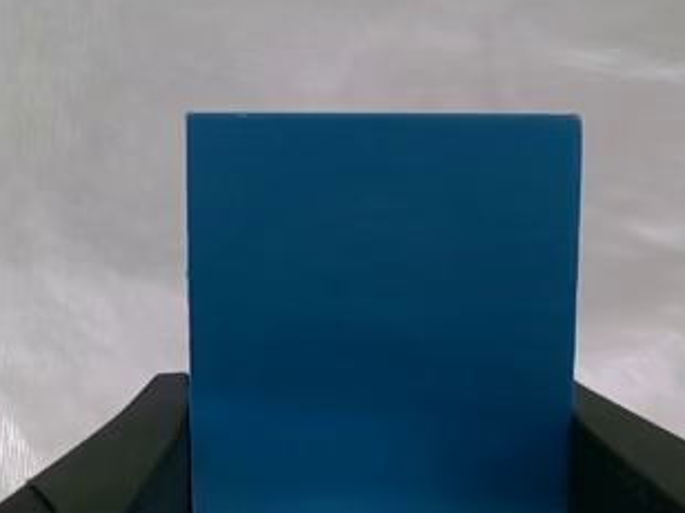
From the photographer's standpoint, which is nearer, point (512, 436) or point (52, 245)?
point (512, 436)

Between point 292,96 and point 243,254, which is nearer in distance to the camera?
point 243,254

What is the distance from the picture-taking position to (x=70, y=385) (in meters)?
0.20

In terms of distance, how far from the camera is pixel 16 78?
0.19 meters

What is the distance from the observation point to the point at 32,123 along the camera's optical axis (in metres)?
0.19

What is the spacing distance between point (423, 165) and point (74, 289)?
0.12m

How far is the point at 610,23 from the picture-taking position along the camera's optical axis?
0.20m

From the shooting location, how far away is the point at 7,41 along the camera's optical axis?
18.6 centimetres

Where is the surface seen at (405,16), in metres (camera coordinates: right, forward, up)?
(0.014, 0.198, 0.054)

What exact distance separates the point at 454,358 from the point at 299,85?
0.383ft

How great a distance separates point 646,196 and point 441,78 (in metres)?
0.06

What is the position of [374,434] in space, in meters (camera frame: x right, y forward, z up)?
(0.003, 0.093, -0.019)

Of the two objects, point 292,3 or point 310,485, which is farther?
point 292,3

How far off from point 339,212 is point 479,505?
0.03m

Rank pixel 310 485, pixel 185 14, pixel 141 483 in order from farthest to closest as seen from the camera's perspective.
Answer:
pixel 185 14, pixel 310 485, pixel 141 483

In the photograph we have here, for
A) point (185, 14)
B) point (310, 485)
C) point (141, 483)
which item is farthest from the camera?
point (185, 14)

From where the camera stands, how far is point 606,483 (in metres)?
0.08

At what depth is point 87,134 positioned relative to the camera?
0.624 feet

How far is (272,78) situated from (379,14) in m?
0.03

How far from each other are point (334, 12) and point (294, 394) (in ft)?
0.41

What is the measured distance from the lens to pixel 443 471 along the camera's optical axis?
0.305 feet

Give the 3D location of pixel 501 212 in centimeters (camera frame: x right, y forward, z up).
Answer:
(1.6, 9.1, 0.5)

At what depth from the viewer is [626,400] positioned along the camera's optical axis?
21.8 cm
